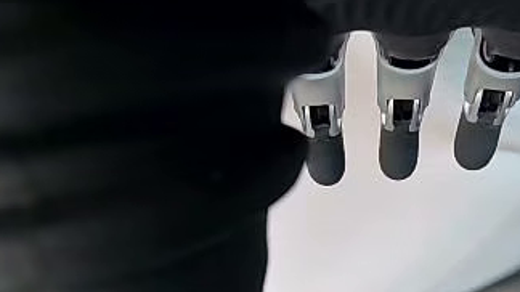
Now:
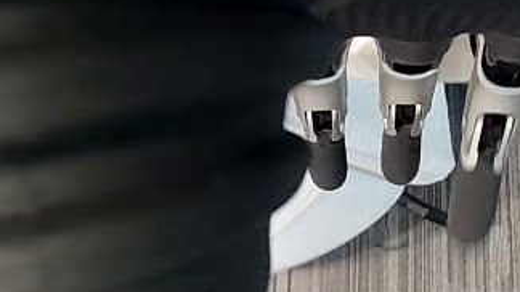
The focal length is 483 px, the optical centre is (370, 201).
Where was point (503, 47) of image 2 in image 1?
on the gripper
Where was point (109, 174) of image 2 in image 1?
on the gripper
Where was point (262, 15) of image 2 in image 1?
on the gripper
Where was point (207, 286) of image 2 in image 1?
on the gripper
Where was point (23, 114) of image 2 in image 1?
on the gripper
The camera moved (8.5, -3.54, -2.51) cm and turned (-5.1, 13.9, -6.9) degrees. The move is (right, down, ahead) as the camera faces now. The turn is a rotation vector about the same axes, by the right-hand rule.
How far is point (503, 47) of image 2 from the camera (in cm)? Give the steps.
Match in image 1: it moves with the camera, so can't triangulate
Depth: about 10.7 cm
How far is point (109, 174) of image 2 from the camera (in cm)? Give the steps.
Match in image 1: it moves with the camera, so can't triangulate
Depth: about 4.7 cm
